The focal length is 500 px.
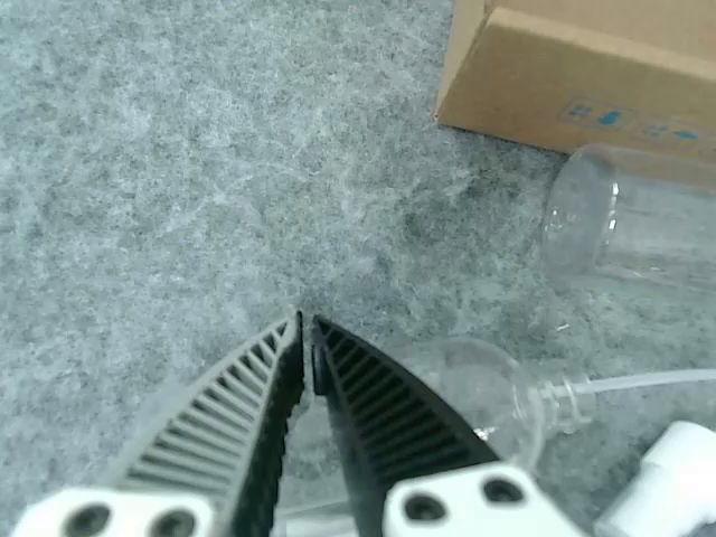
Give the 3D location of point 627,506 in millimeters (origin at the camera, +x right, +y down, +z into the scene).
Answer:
(75, 65, 141)

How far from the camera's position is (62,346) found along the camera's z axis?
0.150 metres

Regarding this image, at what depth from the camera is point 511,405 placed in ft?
0.492

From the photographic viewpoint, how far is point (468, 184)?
0.166 m

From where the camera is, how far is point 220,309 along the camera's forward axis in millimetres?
154

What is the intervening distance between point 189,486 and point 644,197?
14.7 cm

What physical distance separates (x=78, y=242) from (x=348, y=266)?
8.3 centimetres

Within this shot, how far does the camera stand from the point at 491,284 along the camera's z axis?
0.160 meters

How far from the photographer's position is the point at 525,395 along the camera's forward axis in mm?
150

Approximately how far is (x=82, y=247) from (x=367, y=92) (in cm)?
10.3

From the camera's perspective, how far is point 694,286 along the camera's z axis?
157mm

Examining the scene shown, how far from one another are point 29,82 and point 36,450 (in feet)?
0.373

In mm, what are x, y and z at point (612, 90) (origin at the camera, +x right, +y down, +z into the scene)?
(79, -56, 156)

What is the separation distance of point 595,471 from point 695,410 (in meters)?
0.036

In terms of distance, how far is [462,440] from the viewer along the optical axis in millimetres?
93

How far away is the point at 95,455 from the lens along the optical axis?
14.5cm

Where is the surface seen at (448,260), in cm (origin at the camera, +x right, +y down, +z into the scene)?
(2.9, -0.4, 16.0)

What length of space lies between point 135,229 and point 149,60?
5.7 cm
